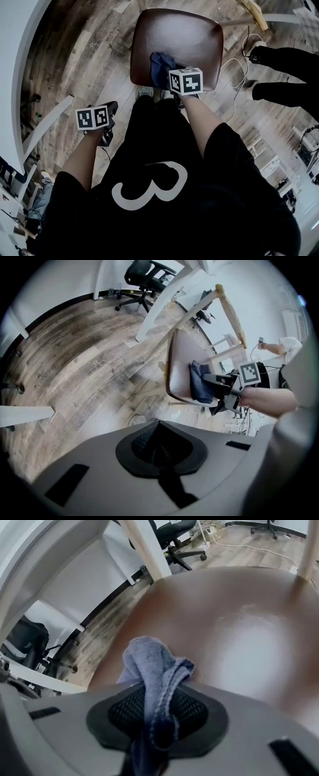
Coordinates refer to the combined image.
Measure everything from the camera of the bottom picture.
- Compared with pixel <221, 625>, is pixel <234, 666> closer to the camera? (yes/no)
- yes
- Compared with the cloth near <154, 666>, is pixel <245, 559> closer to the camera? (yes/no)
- no
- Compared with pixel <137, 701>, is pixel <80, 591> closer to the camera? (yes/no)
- no
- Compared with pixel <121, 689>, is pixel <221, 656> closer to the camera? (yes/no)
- no
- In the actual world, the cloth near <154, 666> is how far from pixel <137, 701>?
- about 3.4 cm
